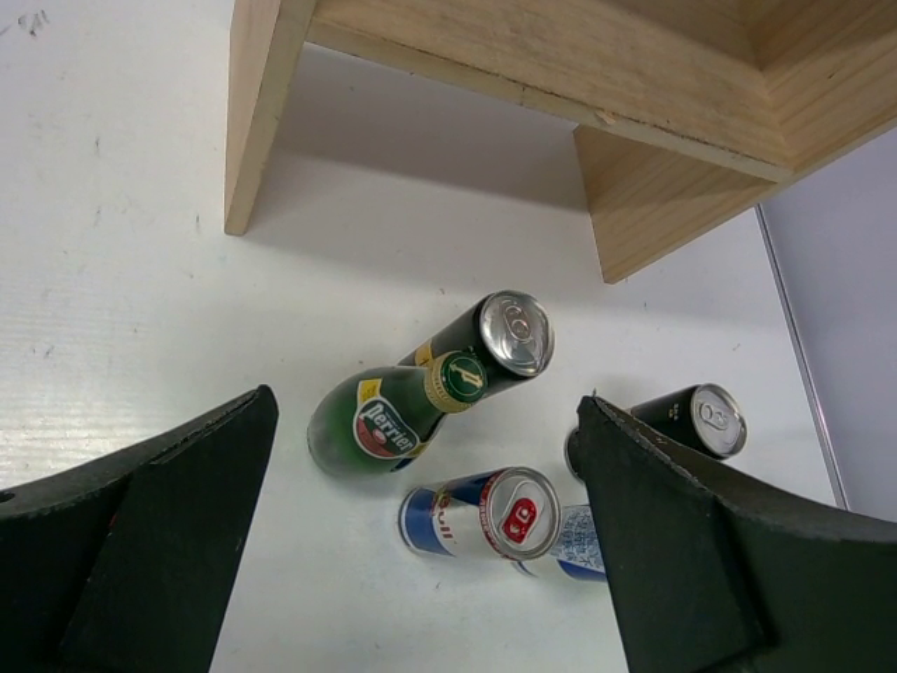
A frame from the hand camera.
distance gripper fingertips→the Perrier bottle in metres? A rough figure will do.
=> Close to 0.16 m.
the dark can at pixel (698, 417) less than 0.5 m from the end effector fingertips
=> Yes
